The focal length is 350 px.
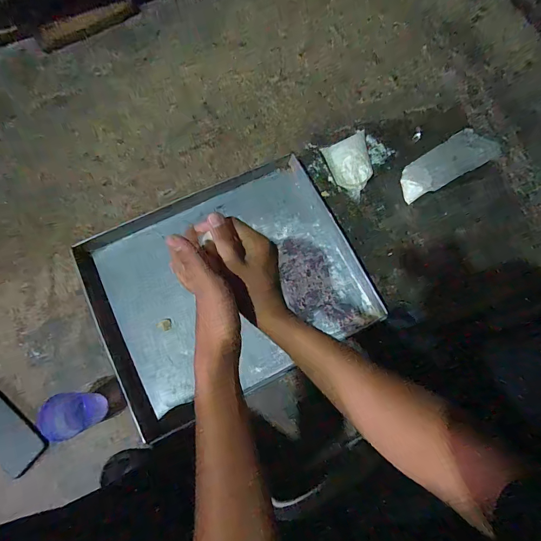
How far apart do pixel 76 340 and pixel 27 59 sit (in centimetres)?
74.7

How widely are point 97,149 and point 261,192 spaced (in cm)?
41.5

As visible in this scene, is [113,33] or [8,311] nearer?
[8,311]

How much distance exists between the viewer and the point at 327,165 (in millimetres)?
844

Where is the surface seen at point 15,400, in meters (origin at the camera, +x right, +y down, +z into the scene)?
(-0.498, 0.254, 0.684)

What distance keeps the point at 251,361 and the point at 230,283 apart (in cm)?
35.7

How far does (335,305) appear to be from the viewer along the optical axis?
29.34 inches

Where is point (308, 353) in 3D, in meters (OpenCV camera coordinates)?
(0.041, 0.088, 0.373)

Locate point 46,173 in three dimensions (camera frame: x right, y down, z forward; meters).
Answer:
(-0.516, -0.224, 0.805)

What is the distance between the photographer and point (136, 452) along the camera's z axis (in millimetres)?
692

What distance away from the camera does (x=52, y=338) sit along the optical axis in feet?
2.353

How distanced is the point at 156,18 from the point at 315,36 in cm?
44.0

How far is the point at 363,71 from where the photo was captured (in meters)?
0.944

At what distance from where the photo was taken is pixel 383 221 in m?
0.811

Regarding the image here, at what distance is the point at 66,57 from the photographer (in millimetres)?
918

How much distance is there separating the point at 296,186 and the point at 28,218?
1.963 feet

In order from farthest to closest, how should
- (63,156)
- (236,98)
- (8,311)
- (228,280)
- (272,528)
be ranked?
1. (236,98)
2. (63,156)
3. (8,311)
4. (228,280)
5. (272,528)

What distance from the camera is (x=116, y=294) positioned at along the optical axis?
728 millimetres

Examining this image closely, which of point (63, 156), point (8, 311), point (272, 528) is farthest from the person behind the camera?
point (63, 156)

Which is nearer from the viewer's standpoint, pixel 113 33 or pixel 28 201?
pixel 28 201

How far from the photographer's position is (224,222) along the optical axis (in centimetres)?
38.7

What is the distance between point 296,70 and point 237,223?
2.412ft

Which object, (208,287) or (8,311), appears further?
(8,311)
